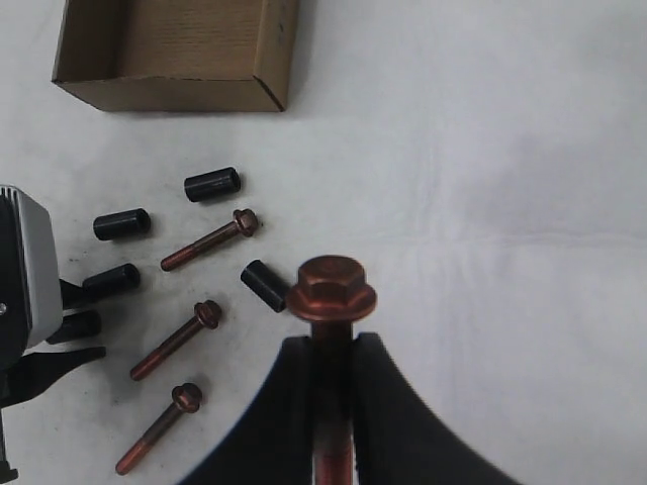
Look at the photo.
What depth would a depth sensor at the camera report for point (513, 149) in centimetres? No need to be exact. Answer in a sentence. I'd estimate 32 cm.
Say how much deeper the box @ (171, 50) sits than the copper bolt @ (331, 290). [centimetres] No need to be exact. Tell me briefly. Something like 29 cm.
Depth estimate for point (149, 282), please. [centimetres] No need to be exact. Answer in a sentence. I'd say 35 cm.
Depth reading at point (547, 208) in centimetres? No need to be exact. Tell me briefly. Estimated at 31 cm.
distance camera point (411, 367)
[centimetres] No need to be exact. Answer in a sentence. It's 31 cm away.
Distance to point (5, 452) exceeds distance to point (602, 310) by how much in centimetres? No need to be exact. Tell me briefly. Something like 6 cm.
Say the depth of point (391, 245). [centimetres] No need to be exact. Tell me briefly. Maybe 32 cm.
